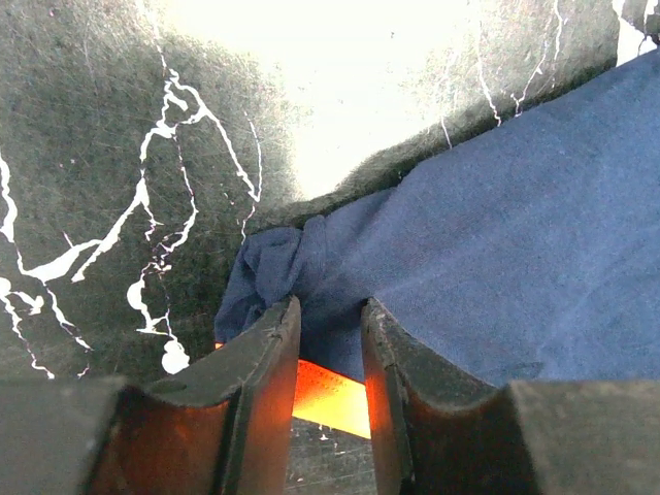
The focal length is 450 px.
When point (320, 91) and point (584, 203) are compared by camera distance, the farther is point (584, 203).
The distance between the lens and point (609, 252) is 167 mm.
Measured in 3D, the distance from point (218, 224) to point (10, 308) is 64 mm.
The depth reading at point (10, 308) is 129 mm.
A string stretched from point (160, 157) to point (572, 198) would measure 132 mm.
